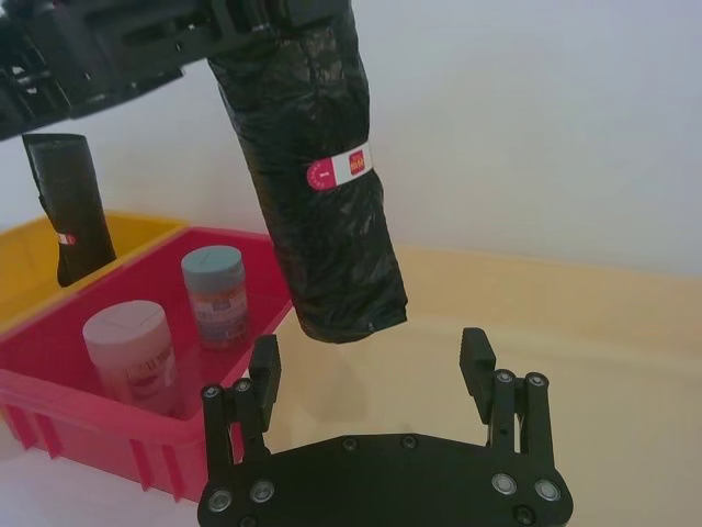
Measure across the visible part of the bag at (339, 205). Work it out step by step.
Physical size ~ 11.0 cm
Opposite edges: (281, 37), (382, 329)
Size in the image = sqrt((382 - 281)**2 + (329 - 37)**2) = 309 px
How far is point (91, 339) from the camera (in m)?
0.261
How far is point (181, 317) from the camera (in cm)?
41.7
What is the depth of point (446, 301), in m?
0.403
